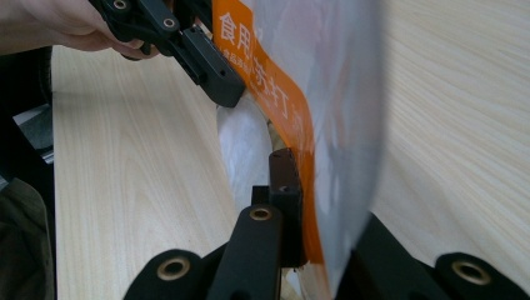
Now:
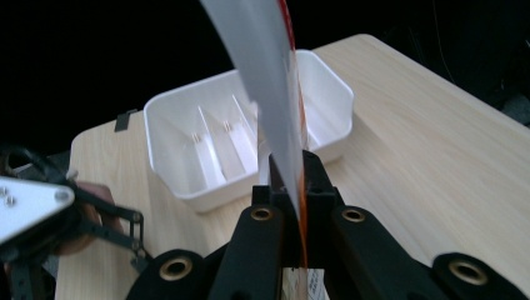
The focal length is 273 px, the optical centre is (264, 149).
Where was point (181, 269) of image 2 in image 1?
on the gripper
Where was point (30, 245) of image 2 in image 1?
moved
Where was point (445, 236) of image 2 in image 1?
[408, 20]
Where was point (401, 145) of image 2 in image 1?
out of view
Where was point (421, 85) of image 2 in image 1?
out of view
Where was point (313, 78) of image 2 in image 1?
out of view
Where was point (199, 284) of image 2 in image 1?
on the gripper
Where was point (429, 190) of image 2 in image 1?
out of view
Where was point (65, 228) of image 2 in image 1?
moved
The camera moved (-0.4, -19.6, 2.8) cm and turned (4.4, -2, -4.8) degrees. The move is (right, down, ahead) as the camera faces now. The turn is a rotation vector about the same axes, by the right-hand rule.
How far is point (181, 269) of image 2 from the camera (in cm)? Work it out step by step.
Match in image 1: it moves with the camera, so can't triangulate
Depth by eye ≈ 5.7 cm
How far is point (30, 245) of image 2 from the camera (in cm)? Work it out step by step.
Match in image 1: it moved, so can't triangulate
Depth by eye ≈ 19.2 cm
